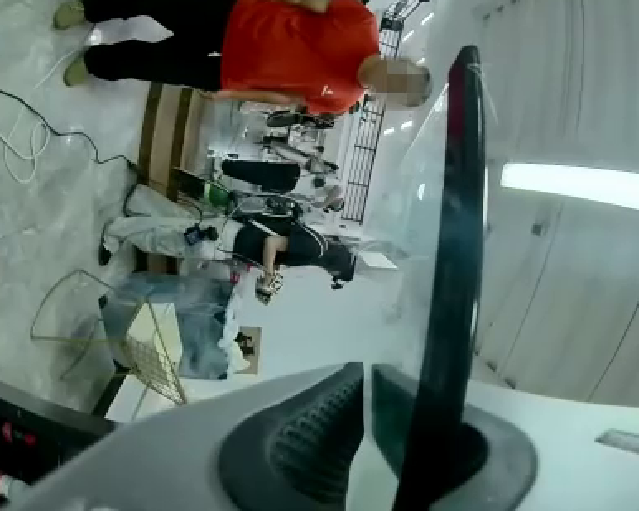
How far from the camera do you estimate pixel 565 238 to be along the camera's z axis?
1209 millimetres

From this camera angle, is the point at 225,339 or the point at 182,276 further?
the point at 182,276

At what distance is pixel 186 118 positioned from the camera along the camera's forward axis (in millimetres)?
1851

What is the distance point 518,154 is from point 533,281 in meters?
1.104

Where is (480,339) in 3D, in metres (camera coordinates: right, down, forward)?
(1.455, 0.805, 1.939)

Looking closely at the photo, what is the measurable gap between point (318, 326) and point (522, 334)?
181.8cm

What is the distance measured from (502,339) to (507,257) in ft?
2.343

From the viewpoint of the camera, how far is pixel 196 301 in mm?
1551

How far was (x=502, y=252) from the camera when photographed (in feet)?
5.861

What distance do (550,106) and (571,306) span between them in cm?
157.9

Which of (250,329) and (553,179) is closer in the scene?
(553,179)

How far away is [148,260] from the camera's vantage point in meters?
1.795

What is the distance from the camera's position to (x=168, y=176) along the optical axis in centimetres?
191.3

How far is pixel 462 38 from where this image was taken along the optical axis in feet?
7.025

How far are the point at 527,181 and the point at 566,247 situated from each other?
21.75 inches

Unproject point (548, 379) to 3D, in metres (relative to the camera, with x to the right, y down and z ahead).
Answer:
(1.575, 0.924, 1.218)

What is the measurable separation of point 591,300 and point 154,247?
2.695 m

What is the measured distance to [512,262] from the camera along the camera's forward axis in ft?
5.493

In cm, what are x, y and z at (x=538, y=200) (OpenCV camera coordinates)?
(165.0, -41.3, 142.7)

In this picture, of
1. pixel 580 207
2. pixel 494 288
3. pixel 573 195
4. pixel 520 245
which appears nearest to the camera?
pixel 573 195

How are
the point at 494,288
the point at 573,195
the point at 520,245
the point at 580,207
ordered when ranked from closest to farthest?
the point at 573,195 → the point at 580,207 → the point at 520,245 → the point at 494,288

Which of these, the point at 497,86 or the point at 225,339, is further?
the point at 497,86

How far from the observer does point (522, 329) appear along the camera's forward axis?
1512 millimetres
